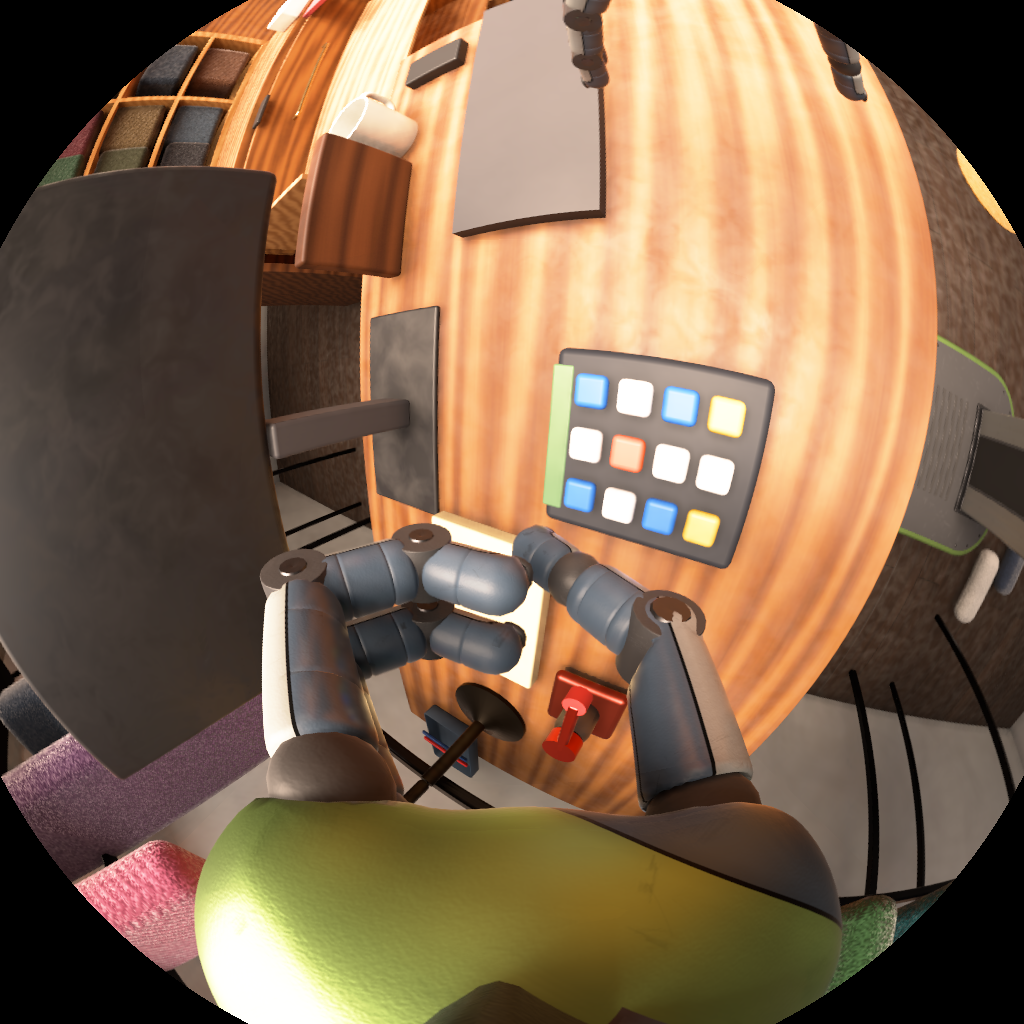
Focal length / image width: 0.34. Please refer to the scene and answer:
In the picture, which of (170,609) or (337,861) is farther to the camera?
(170,609)

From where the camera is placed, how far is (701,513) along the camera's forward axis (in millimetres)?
243

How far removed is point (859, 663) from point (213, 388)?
1741 millimetres

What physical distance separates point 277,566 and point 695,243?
0.33 meters

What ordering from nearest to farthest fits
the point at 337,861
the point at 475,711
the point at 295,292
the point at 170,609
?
the point at 337,861, the point at 170,609, the point at 475,711, the point at 295,292

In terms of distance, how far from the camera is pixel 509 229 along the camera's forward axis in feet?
0.87

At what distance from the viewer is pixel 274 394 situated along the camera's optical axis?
7.385ft

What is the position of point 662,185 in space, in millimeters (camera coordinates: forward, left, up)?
(181, -128, 277)

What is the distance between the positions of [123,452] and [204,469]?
3.16 inches

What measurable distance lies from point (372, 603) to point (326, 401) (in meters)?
2.18

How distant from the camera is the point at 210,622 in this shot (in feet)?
0.77

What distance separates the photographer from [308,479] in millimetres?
2262

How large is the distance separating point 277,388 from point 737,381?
2.97m

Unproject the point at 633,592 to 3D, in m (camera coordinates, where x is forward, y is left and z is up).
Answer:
(0.086, -0.032, -0.021)

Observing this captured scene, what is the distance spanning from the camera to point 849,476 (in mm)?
185

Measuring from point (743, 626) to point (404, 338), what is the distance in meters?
0.49

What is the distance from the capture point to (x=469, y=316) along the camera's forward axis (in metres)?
0.33

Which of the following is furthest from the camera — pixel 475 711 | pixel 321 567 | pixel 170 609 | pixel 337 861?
pixel 475 711

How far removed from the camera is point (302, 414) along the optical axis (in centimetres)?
30.1

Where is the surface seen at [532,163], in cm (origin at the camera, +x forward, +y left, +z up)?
(20.9, -1.9, 32.9)

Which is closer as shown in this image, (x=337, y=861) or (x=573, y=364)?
(x=337, y=861)

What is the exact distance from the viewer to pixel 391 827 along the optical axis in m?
0.02
